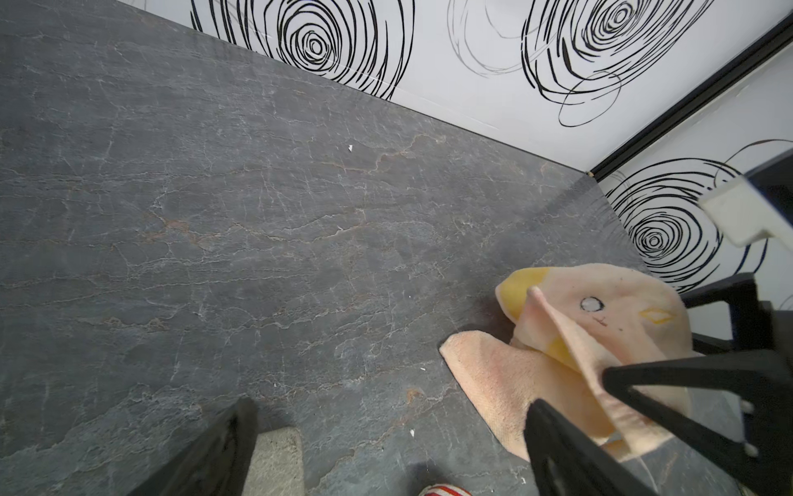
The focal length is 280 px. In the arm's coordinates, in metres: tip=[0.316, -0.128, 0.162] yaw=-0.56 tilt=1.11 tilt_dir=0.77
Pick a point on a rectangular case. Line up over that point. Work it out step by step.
Rectangular case: at (276, 463)
Spot straight below the gripper: (306, 429)
Offset right in the picture ~ -0.021 m
Offset up in the picture ~ -0.019 m
Picture right, in the arm's axes = (cos(yaw), sin(yaw)) = (cos(-0.56), sin(-0.56)) = (0.847, -0.531)
Picture up, in the arm's axes = (-sin(yaw), cos(yaw)) = (0.531, 0.847)
Move = offset right * picture right + offset up * picture up = -0.021 * (0.847, -0.531) + (-0.019) * (0.531, 0.847) = (-0.028, -0.005) m
Target = tip + move = (0.316, -0.128) + (-0.028, -0.005) = (0.288, -0.133) m
Length of the move = sqrt((-0.028)**2 + (-0.005)**2) = 0.028 m
Lined up to begin with (within 0.02 m)? 0.028 >= 0.02, so no
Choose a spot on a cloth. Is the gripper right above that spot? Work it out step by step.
Cloth: at (537, 374)
Spot straight below the gripper: (306, 429)
Offset right in the picture ~ 0.203 m
Offset up in the picture ~ 0.043 m
Picture right, in the arm's axes = (cos(yaw), sin(yaw)) = (cos(-0.56), sin(-0.56)) = (0.847, -0.531)
Picture up, in the arm's axes = (-sin(yaw), cos(yaw)) = (0.531, 0.847)
Move = offset right * picture right + offset up * picture up = 0.203 * (0.847, -0.531) + 0.043 * (0.531, 0.847) = (0.195, -0.071) m
Target = tip + move = (0.316, -0.128) + (0.195, -0.071) = (0.511, -0.199) m
Length of the move = sqrt(0.195**2 + (-0.071)**2) = 0.208 m
Lined up (within 0.02 m)? 0.208 >= 0.02, so no
